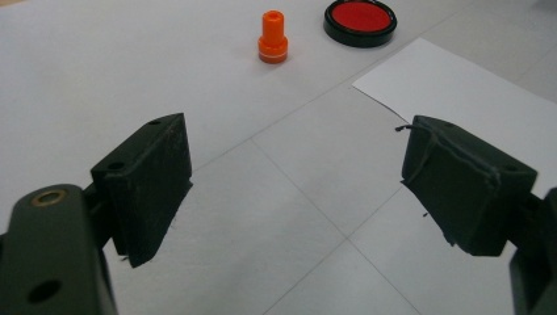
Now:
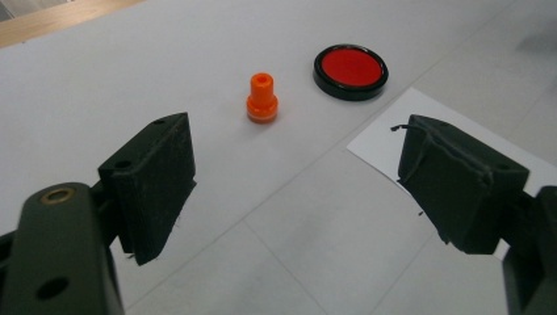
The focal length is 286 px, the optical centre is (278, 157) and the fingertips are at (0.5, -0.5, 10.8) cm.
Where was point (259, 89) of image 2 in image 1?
[270, 24]
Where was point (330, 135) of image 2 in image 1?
[337, 75]
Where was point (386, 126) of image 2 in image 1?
[393, 70]
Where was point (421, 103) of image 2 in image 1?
[428, 50]
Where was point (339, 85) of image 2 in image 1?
[348, 31]
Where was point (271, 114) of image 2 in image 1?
[281, 54]
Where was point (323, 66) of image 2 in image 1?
[334, 14]
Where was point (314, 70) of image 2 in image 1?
[325, 18]
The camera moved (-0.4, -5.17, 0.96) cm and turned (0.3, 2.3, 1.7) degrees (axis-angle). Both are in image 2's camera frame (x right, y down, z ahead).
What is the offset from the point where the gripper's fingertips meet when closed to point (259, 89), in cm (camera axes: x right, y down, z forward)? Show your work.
Match in image 1: (270, 24)
Lens distortion: small
Corrected for the turn = (270, 24) rotated by (-0.3, -2.3, -1.7) degrees = (255, 26)
Shift in y = 26 - 89 = -63 px
Pixels from centre = 26 - 157 = -131 px
Depth = (focal length × move down - pixels from centre × move ahead) / shift = (286 × (-5.17) - (-131) × 0.96) / (-63) = (-1478.62 - (-125.76)) / (-63) = -1352.86 / (-63) = 21.5 cm
Right of the camera = (x - centre x) × depth / focal length = (259 - 278) × 21.5 / 286 = -1.4 cm
Down from the camera = (y - centre y) × depth / focal length = (89 - 157) × 21.5 / 286 = -5.1 cm
Offset = (right, down, depth) - fingertips = (-1.4, -5.1, 21.5) - (0.5, -0.5, 10.8) = (-1.9, -4.6, 10.7) cm
Between the fingers? no
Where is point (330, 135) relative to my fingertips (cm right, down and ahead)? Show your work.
Match in image 1: (337, 75)
Lens distortion: small
Corrected for the turn = (337, 75) rotated by (-0.3, -2.3, -1.7) degrees = (323, 76)
Shift in y = 76 - 135 = -59 px
Pixels from centre = 76 - 157 = -81 px
Depth = (focal length × move down - pixels from centre × move ahead) / shift = (286 × (-5.17) - (-81) × 0.96) / (-59) = (-1478.62 - (-77.76)) / (-59) = -1400.86 / (-59) = 23.7 cm
Right of the camera = (x - centre x) × depth / focal length = (330 - 278) × 23.7 / 286 = 4.3 cm
Down from the camera = (y - centre y) × depth / focal length = (135 - 157) × 23.7 / 286 = -1.8 cm
Offset = (right, down, depth) - fingertips = (4.3, -1.8, 23.7) - (0.5, -0.5, 10.8) = (3.8, -1.3, 12.9) cm
Between the fingers? no
